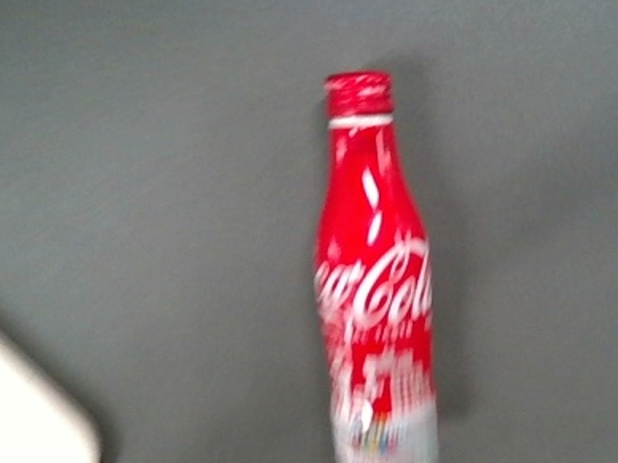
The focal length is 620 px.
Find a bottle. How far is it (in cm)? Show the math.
Position in the image: (373, 284)
Endpoints: (316, 284), (429, 278)
Apparent size = √((429 - 316)² + (284 - 278)²) = 113 px
True size ≈ 5.0 cm
Depth = focal length × true size / apparent size = 620 × 5.0 / 113 = 27.4 cm
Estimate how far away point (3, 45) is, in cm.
26.8
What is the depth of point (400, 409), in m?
0.28
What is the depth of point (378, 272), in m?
0.26
